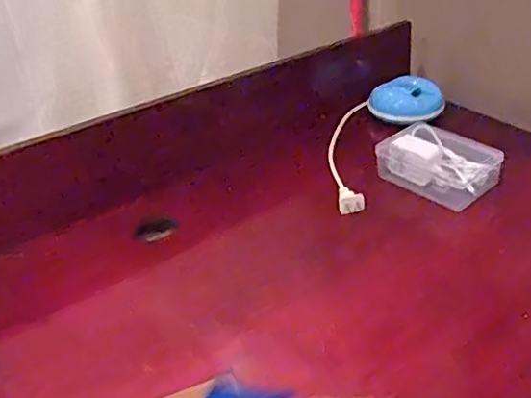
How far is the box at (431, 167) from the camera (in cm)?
70.6
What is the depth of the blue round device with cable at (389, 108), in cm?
79.0
